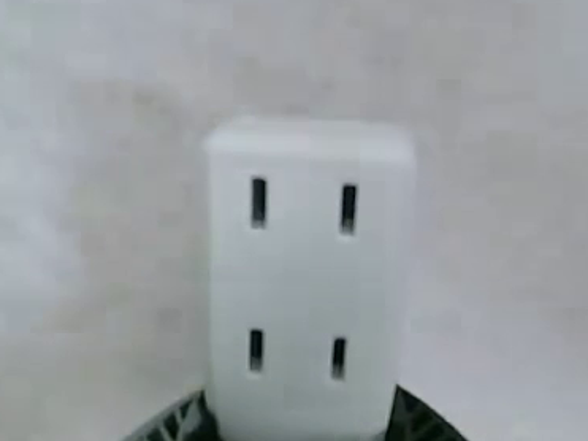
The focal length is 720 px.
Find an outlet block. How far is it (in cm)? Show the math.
Position in the image: (308, 300)
Edges: (208, 293), (403, 301)
Size in pixels = sqrt((403 - 208)^2 + (301 - 293)^2) = 195 px
Real size: about 2.7 cm
Depth = focal length * real size / size in pixels = 720 * 2.7 / 195 = 10.0 cm
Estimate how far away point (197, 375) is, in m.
0.153
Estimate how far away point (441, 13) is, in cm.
11.4
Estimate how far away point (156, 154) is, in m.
0.122
